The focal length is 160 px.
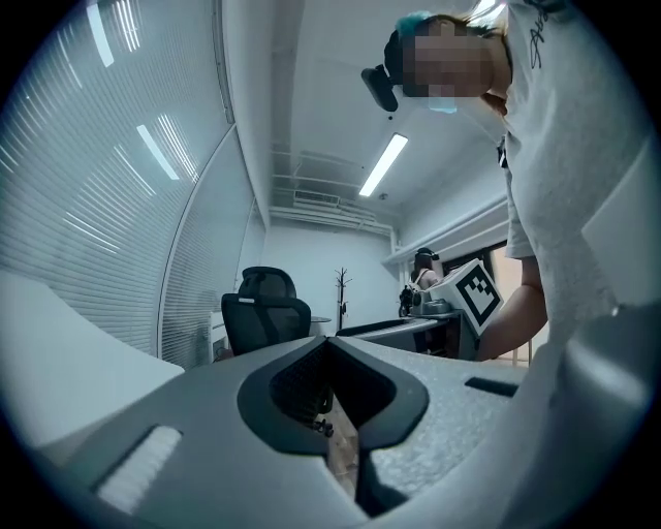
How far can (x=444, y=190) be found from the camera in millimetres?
2449

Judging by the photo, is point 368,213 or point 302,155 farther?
point 368,213

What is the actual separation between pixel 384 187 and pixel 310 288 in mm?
2691

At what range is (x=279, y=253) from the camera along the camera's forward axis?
325.6 cm

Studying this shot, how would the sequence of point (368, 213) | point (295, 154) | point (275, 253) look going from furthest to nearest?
point (368, 213) > point (275, 253) > point (295, 154)

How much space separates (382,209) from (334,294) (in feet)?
7.934

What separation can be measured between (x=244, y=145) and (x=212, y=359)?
78.56 inches

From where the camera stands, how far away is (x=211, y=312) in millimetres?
985

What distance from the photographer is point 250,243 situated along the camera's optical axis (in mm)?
2234

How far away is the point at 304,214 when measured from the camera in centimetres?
333.1

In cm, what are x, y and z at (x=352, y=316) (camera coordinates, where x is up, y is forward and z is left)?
(-126.5, 321.9, -52.8)

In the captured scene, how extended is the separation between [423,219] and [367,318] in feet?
8.157

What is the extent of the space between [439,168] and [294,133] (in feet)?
8.828

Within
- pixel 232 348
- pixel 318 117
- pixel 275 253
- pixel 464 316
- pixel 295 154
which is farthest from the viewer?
pixel 275 253

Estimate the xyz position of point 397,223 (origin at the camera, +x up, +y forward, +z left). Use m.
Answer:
(0.916, 3.941, -1.846)

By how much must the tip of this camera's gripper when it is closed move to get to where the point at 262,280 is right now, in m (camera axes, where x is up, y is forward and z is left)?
(-0.050, 0.570, 0.305)

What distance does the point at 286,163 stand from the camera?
272.7 cm

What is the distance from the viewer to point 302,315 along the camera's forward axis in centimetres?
58.0

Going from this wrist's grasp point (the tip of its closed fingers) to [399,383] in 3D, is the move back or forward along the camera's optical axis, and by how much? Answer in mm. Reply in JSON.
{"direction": "back", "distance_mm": 57}

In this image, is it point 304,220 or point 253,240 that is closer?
point 253,240

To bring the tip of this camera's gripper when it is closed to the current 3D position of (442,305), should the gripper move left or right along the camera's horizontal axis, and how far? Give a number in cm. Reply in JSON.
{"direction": "right", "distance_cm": 11.5}

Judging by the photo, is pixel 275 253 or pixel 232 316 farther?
pixel 275 253

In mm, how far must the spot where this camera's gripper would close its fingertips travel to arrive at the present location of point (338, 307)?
3259

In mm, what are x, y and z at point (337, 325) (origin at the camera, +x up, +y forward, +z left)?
(-1402, 3061, -188)

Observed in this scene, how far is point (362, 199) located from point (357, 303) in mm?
2413

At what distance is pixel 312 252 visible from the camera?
3.476 meters

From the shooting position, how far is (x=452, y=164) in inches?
86.67
